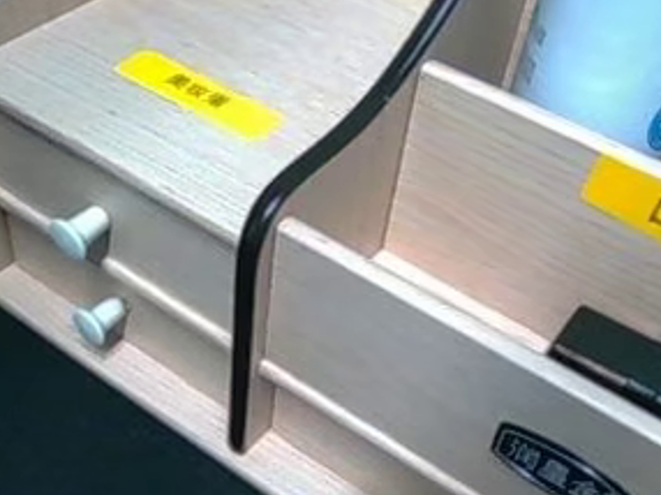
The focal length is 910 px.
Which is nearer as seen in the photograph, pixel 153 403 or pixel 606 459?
pixel 606 459

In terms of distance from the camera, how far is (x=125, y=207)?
235 mm

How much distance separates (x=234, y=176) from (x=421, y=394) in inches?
2.78

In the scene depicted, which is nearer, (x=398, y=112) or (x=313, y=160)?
(x=313, y=160)

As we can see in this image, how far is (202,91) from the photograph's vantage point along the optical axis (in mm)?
253

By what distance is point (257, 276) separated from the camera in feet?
0.687

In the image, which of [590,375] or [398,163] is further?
[398,163]

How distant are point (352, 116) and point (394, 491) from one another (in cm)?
9.7

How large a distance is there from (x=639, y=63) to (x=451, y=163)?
49 mm

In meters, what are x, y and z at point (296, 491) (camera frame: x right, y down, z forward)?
(-0.009, 0.069, 0.251)

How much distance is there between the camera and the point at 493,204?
0.238 m

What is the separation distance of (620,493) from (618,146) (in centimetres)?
7.8

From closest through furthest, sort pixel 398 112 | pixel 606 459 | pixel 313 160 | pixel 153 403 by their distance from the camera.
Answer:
pixel 606 459 < pixel 313 160 < pixel 398 112 < pixel 153 403

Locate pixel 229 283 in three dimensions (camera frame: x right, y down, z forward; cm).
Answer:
(-2.5, 0.9, 22.5)

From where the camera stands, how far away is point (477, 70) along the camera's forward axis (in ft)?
0.864

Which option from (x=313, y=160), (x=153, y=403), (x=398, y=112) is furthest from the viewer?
(x=153, y=403)

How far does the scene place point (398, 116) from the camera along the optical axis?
0.771 ft

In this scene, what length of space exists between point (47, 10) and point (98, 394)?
113mm

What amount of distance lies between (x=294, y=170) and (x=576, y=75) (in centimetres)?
7.2

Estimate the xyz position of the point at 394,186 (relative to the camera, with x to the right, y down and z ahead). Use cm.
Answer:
(1.7, -1.6, 25.4)

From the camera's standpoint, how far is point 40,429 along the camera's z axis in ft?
0.852

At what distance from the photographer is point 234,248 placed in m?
0.216

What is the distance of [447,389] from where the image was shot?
19.8 centimetres
